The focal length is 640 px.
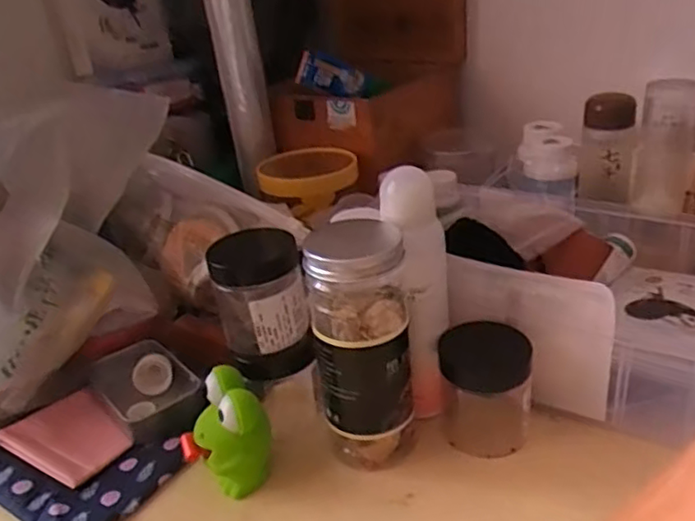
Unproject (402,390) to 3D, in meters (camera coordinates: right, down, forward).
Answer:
(0.034, 0.080, 0.388)

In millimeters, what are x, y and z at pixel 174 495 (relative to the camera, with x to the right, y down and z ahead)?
(-109, 148, 400)

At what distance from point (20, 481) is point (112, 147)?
0.251 meters

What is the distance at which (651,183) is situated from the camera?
1.856 ft

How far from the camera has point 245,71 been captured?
688 millimetres

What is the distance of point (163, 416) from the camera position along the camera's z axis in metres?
0.449

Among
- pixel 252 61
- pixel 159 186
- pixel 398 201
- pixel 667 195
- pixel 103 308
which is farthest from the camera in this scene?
pixel 252 61

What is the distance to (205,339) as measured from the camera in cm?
58.4

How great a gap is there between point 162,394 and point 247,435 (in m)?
0.131

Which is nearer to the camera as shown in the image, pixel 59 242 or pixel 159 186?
pixel 59 242

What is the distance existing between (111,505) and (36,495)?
0.168 ft

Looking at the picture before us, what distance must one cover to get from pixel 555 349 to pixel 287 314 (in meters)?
0.174

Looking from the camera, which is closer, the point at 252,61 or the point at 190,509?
the point at 190,509

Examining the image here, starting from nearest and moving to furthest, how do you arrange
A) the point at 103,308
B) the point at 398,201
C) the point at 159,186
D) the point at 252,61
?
the point at 398,201
the point at 103,308
the point at 159,186
the point at 252,61

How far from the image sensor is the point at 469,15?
0.755 meters

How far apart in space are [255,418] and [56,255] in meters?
0.248

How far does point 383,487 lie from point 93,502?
18.2 cm

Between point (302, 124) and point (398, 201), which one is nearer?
point (398, 201)

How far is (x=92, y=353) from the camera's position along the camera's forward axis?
0.500 metres

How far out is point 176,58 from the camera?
30.97 inches

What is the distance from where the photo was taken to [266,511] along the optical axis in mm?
390

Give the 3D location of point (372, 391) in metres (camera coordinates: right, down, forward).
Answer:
(0.015, 0.078, 0.379)

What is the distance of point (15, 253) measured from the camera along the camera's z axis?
451mm
